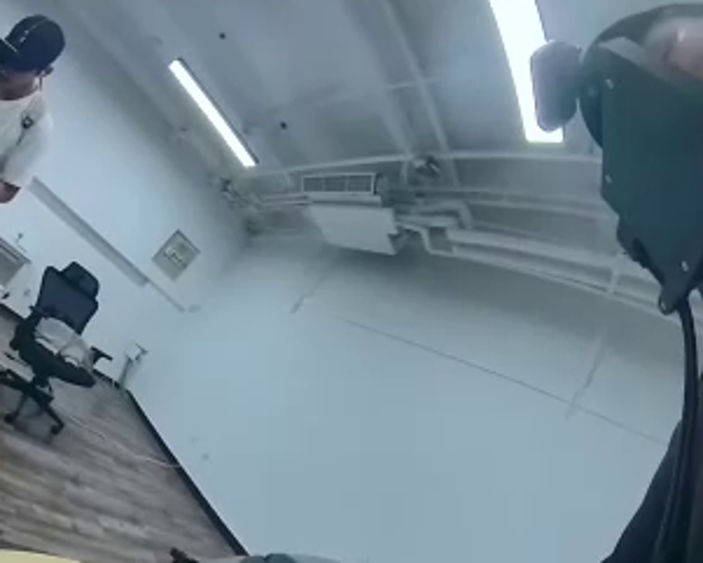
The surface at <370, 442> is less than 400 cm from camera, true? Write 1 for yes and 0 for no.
1

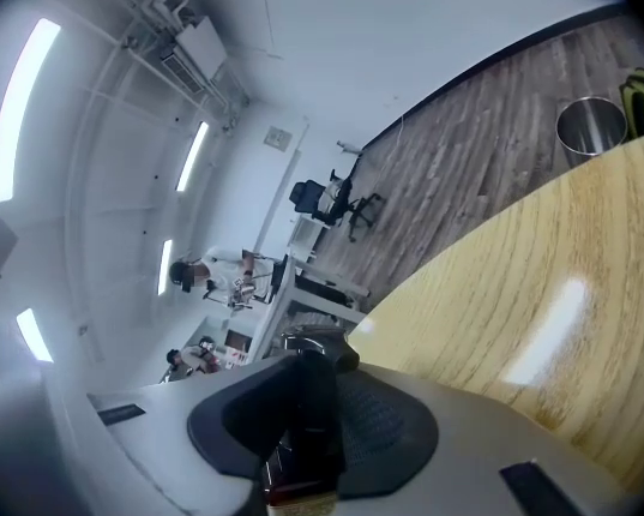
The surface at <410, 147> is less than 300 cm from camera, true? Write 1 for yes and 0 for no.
1

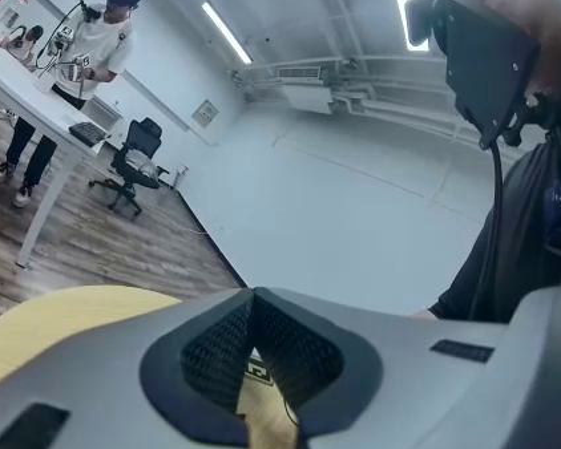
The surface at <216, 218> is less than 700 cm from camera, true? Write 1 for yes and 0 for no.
1

